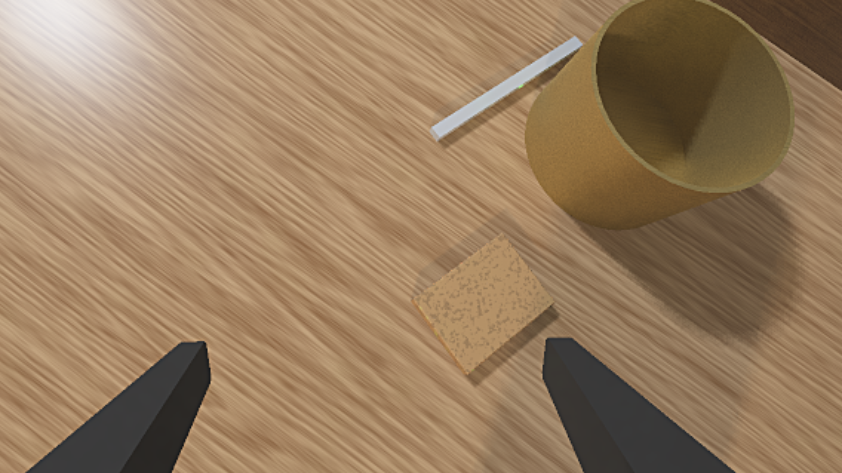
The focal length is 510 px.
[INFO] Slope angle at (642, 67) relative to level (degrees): 90
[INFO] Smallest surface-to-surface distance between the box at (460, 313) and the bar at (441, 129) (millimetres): 71
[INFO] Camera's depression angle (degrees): 72
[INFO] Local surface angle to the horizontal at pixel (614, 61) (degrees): 90
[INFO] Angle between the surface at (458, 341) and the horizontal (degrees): 1
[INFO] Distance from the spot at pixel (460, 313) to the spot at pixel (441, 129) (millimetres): 115
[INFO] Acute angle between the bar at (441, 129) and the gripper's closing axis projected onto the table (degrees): 35
